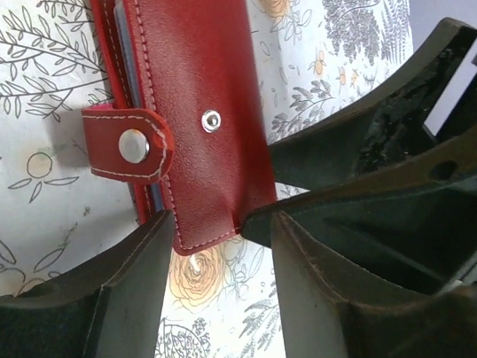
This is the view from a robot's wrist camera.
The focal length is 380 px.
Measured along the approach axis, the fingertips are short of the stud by 0.030 m.
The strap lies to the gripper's left.
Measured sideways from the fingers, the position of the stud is 0.004 m to the left.
